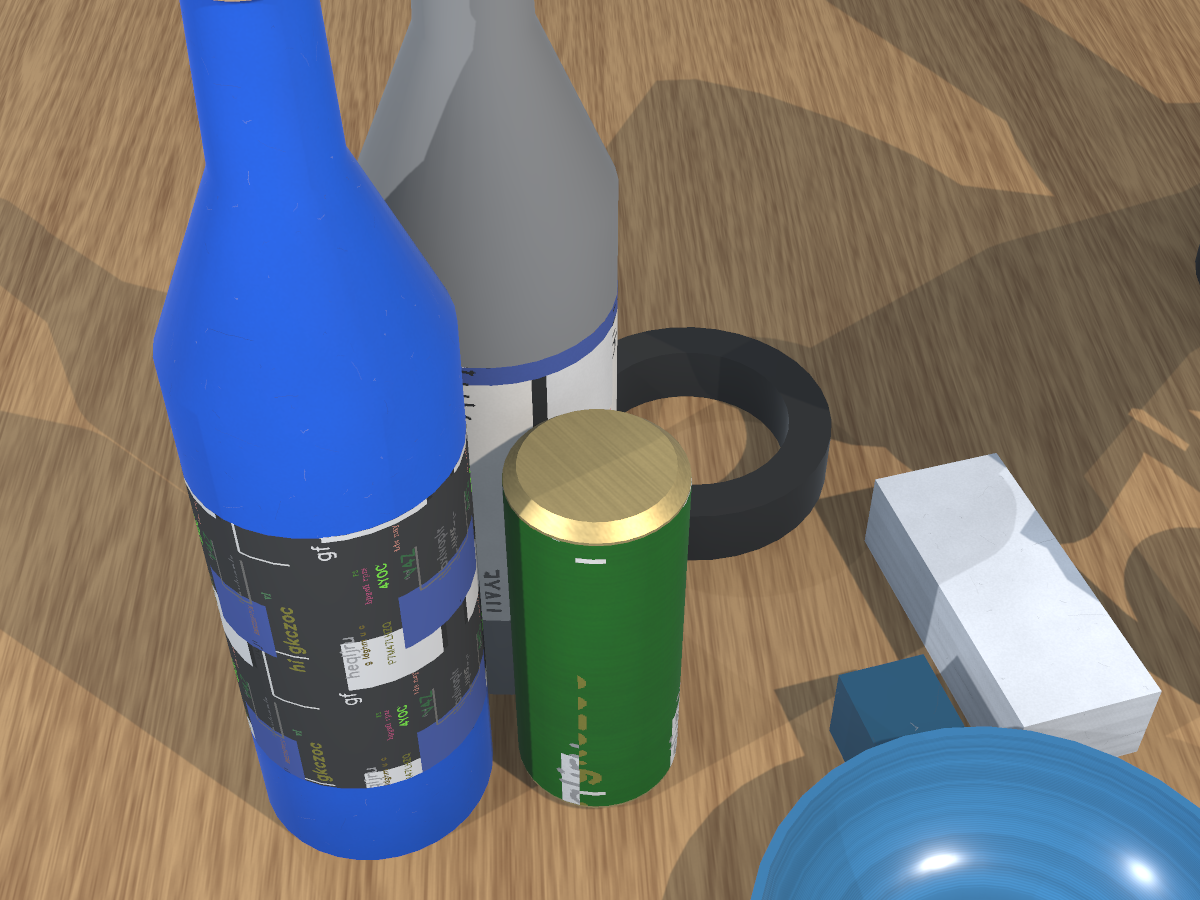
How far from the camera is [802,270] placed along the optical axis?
2.341ft

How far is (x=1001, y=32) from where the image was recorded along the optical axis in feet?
2.858

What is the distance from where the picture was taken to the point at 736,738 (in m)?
0.526

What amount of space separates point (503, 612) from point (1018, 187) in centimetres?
39.1

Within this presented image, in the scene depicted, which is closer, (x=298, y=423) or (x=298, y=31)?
(x=298, y=31)

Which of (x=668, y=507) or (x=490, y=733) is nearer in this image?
(x=668, y=507)

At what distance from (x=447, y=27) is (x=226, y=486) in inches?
4.99

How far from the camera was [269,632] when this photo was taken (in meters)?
0.419

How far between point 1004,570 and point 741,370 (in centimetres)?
14.6

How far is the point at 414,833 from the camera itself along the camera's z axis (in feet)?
1.601

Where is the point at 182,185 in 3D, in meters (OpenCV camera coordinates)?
(-0.205, -0.130, 0.763)

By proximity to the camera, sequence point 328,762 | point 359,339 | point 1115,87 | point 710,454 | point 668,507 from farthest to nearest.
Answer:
point 1115,87 → point 710,454 → point 328,762 → point 668,507 → point 359,339

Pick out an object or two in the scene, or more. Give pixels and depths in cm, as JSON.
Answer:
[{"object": "block", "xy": [1006, 608], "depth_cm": 52.5}]

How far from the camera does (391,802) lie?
1.551ft

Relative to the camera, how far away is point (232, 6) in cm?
31.4

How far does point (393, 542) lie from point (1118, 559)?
0.311 meters

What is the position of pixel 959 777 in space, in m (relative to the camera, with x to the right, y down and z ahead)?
(0.112, 0.102, 0.485)

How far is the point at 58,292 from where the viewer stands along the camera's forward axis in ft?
2.304
